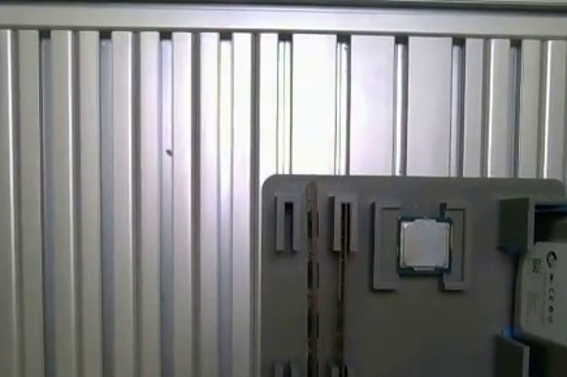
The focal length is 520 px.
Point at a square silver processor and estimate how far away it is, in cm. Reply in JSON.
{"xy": [423, 235], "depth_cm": 33.2}
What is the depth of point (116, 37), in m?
0.337
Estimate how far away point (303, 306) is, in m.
0.345
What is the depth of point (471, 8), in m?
0.346
